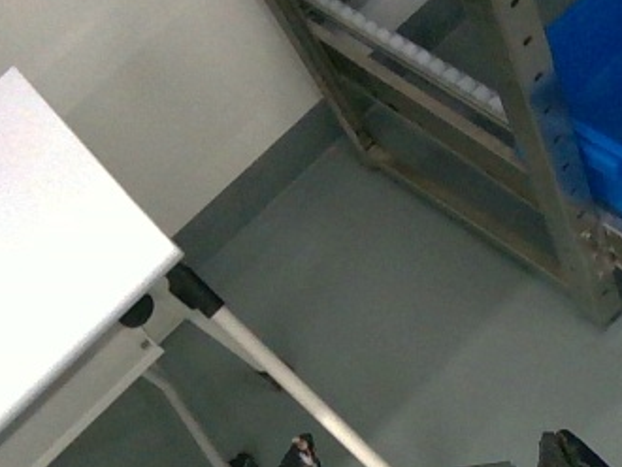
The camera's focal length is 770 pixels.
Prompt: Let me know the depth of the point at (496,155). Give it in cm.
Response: 111.2 cm

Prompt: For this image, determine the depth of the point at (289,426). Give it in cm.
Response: 132.5 cm

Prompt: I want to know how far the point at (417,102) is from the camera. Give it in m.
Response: 1.215 m

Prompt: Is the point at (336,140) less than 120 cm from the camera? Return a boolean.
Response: false

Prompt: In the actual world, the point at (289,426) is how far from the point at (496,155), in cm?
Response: 59.0 cm

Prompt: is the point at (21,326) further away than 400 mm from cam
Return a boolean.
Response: true

